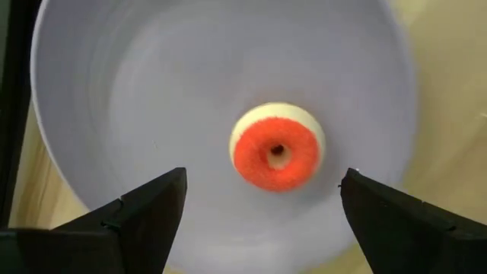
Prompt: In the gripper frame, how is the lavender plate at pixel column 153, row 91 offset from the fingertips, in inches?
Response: left 2.6, then up 1.3, then forward 2.0

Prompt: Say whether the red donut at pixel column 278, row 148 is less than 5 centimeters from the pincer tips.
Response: Yep.

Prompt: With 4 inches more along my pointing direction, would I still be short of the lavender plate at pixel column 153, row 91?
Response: Nope.

